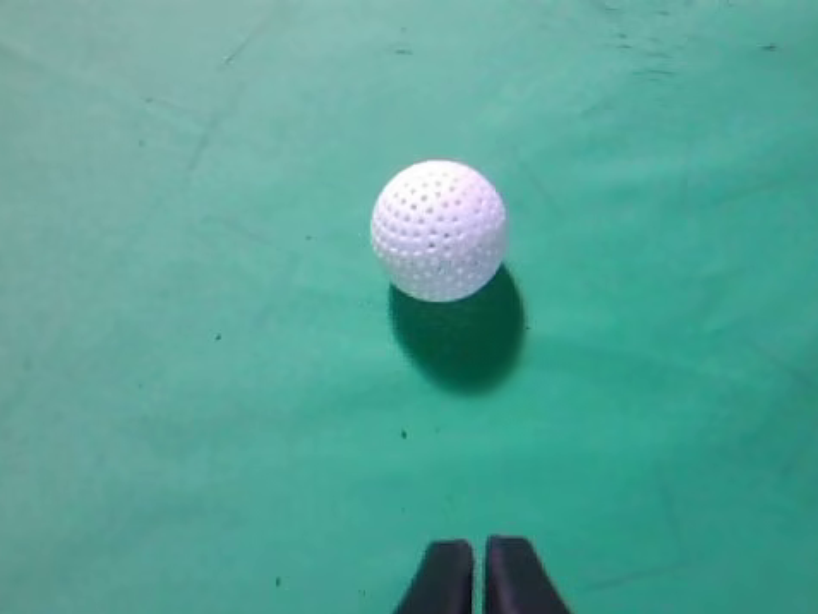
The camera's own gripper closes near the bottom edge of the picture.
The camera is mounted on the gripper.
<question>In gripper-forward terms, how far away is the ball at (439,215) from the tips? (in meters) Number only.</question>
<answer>0.131</answer>
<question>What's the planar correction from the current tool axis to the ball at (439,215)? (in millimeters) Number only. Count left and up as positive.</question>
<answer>+11, +33</answer>
